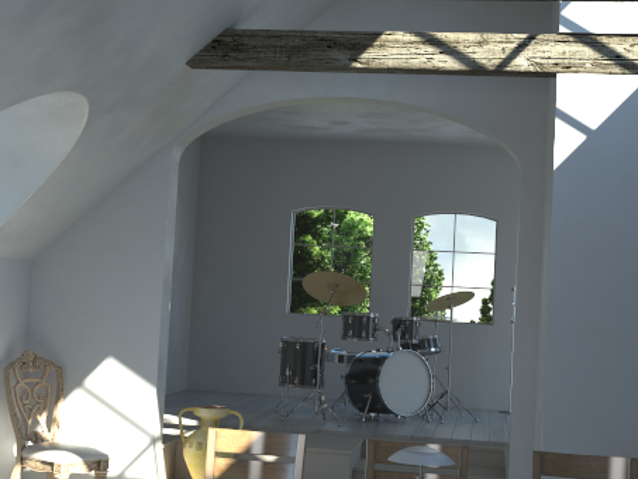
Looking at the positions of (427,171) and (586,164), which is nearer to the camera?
(586,164)

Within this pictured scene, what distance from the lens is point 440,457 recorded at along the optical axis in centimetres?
461

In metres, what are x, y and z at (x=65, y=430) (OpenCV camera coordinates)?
(-1.89, 1.42, 9.27)

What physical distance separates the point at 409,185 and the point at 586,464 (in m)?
8.72

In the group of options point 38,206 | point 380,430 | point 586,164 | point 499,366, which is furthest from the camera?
point 499,366

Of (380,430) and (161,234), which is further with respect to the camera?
(380,430)

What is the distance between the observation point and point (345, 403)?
42.0 ft

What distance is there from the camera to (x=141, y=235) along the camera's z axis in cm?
928

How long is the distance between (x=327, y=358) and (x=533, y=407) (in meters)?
4.17

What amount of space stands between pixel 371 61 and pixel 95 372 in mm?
3231

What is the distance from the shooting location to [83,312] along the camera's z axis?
930 centimetres

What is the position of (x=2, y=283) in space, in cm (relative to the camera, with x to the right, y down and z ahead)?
(-224, 31, 880)

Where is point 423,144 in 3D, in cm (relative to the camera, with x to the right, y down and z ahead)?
(118, -108, 1421)

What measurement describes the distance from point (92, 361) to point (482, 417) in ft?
16.3

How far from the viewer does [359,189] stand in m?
14.3

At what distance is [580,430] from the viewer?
24.7 ft

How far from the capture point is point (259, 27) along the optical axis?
8.45 meters

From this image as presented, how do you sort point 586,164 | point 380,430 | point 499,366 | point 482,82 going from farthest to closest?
1. point 499,366
2. point 380,430
3. point 482,82
4. point 586,164

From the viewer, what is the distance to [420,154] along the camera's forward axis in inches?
559

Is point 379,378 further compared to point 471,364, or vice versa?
point 471,364

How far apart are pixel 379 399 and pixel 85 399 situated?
3363 mm

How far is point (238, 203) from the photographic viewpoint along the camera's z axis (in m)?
14.5

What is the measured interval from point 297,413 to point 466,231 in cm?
328
